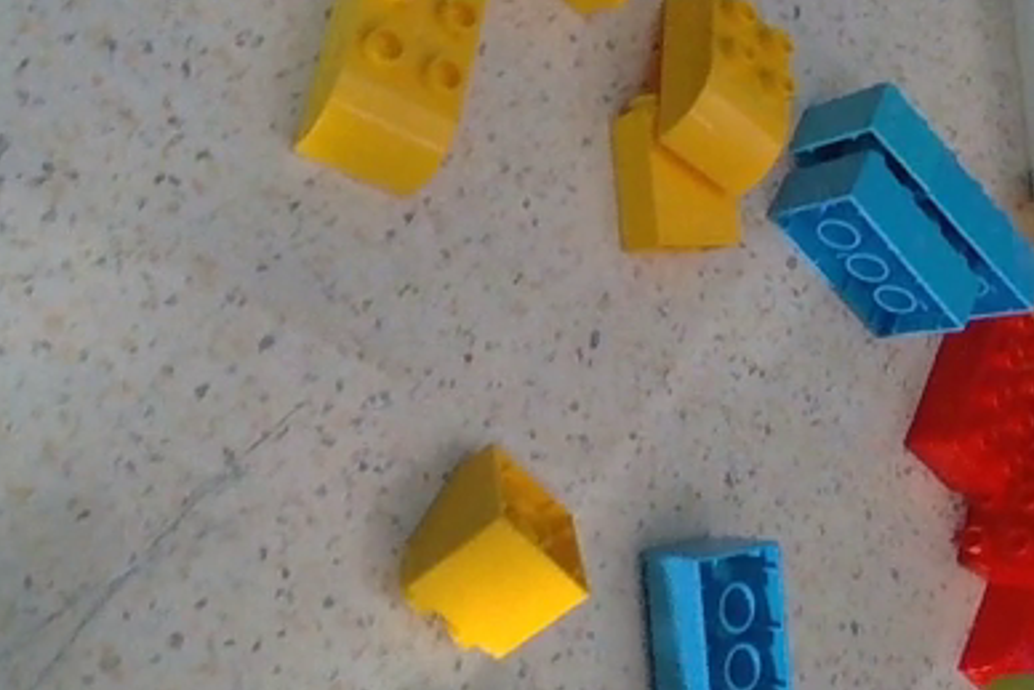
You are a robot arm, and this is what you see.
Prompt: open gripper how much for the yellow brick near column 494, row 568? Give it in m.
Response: 0.039

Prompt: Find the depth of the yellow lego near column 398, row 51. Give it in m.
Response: 0.235

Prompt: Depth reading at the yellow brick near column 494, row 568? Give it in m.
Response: 0.234

